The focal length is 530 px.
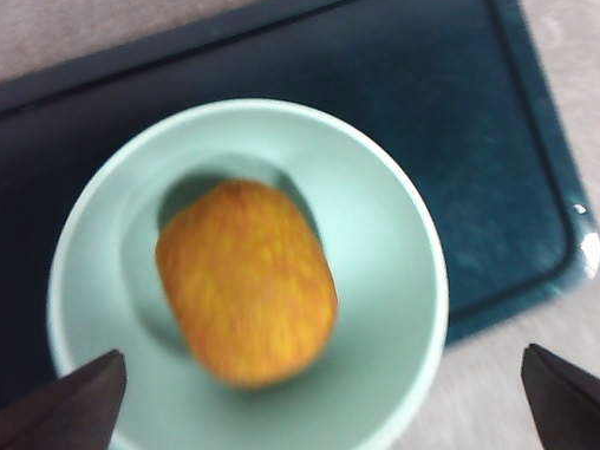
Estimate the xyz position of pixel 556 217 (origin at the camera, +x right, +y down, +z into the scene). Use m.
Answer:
(0.118, -0.003, 0.241)

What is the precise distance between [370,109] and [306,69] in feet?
0.105

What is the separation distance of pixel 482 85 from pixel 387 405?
147 millimetres

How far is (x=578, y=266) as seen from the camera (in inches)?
9.42

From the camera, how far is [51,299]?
6.48 inches

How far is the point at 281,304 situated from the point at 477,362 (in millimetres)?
112

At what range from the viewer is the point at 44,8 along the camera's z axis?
0.220 meters

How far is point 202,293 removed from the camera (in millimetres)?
176

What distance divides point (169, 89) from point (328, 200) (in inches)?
3.15

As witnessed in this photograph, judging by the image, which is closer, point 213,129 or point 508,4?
point 213,129

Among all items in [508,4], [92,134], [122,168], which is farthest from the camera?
[508,4]

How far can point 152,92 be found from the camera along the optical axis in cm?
22.2

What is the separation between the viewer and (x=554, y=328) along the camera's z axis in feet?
0.801

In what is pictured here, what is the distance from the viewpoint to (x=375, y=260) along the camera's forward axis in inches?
7.91

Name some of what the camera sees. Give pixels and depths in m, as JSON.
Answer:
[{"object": "yellowish fruit", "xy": [247, 282], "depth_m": 0.177}, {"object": "mint-green bowl", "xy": [395, 215], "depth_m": 0.188}]

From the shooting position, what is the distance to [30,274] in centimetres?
21.3

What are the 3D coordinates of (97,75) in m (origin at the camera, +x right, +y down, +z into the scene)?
(-0.079, -0.059, 0.217)

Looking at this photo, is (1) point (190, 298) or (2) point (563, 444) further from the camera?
(1) point (190, 298)
